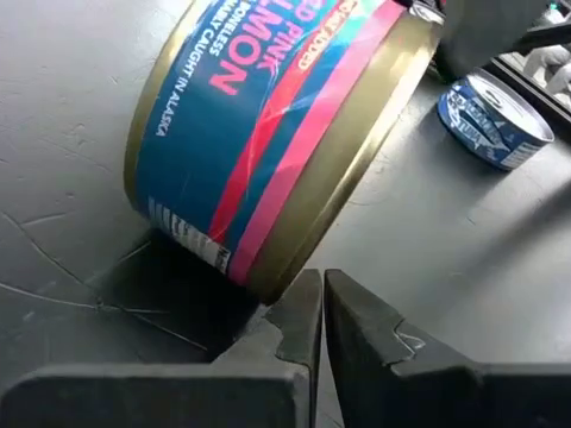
The picture puts pixel (327, 381) at a depth of 116 mm.
In this image, the depth of pixel (243, 325) is roughly 115 mm.
Out of pixel (318, 409) and pixel (529, 163), the one further from the camera is pixel (529, 163).
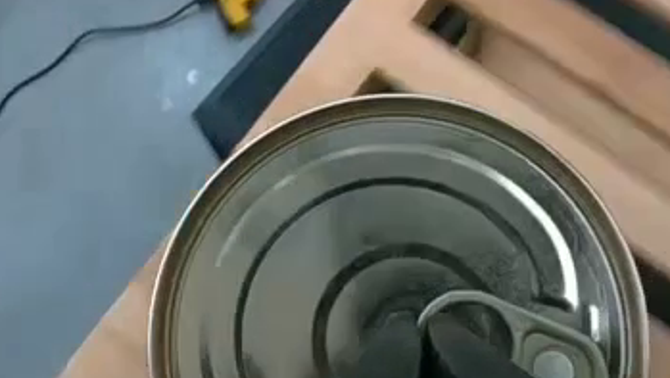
The picture puts pixel (56, 173) at a depth of 1255 mm.
In this image, the depth of pixel (14, 313) is roughly 1207 mm.
Out of pixel (582, 45) and pixel (290, 350), the one further from the camera is pixel (582, 45).
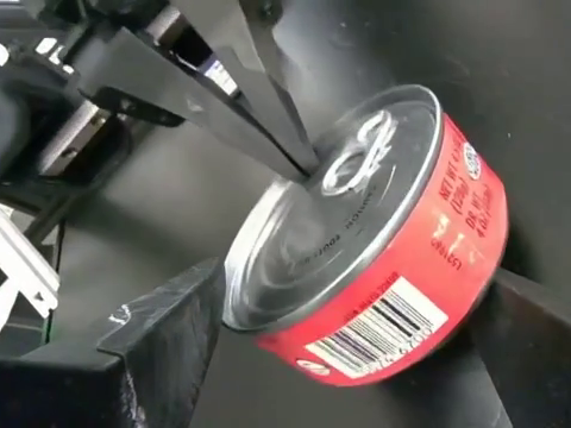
The picture puts pixel (155, 228) at a depth of 268 mm.
In this image, the depth of pixel (538, 181) is roughly 118 mm.
Out of pixel (183, 180) and pixel (321, 107), the one further from the camera is pixel (183, 180).
